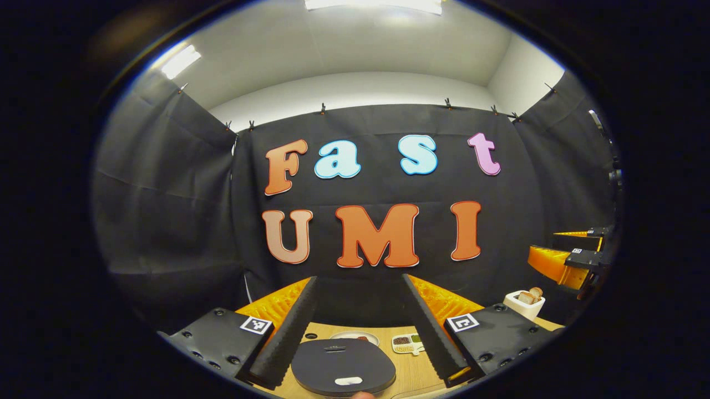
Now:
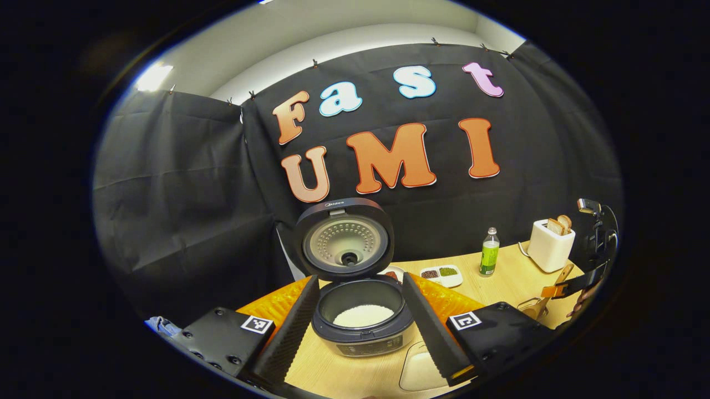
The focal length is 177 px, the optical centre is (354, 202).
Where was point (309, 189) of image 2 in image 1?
[287, 250]
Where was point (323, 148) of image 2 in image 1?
[309, 213]
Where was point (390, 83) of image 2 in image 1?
[393, 153]
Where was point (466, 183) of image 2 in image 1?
[446, 264]
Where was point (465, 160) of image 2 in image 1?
[449, 244]
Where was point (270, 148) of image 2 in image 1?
[254, 195]
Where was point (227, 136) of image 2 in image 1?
[214, 165]
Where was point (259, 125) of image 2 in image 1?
[249, 164]
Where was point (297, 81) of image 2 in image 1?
[300, 125]
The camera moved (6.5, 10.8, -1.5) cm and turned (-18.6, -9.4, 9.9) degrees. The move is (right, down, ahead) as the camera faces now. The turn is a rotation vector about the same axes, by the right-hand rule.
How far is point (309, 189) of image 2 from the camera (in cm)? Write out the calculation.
Same point in image 1: (287, 250)
Lens distortion: too large to triangulate
Depth ~ 92.2 cm
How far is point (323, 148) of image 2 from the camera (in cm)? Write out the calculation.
Same point in image 1: (309, 213)
Lens distortion: too large to triangulate
Depth ~ 83.0 cm
